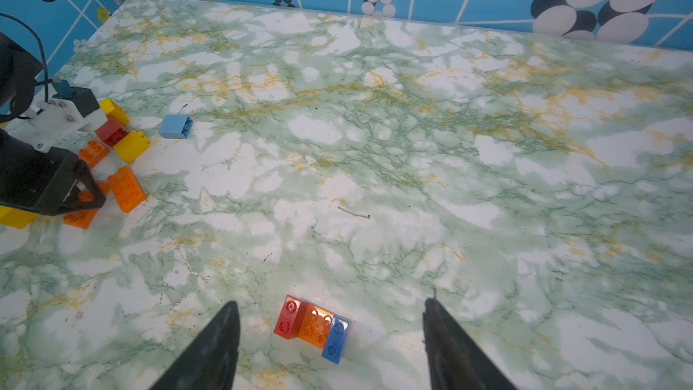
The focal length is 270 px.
If the robot picked up the tall blue plastic brick at (177, 123), it would carry it to the tall red plastic brick at (294, 307) by moving it to the right in the frame.
Judged by distance to the camera, the tall blue plastic brick at (177, 123) versus the tall red plastic brick at (294, 307) is farther.
Vertical direction in the photo, the tall blue plastic brick at (177, 123) to the tall red plastic brick at (294, 307): down.
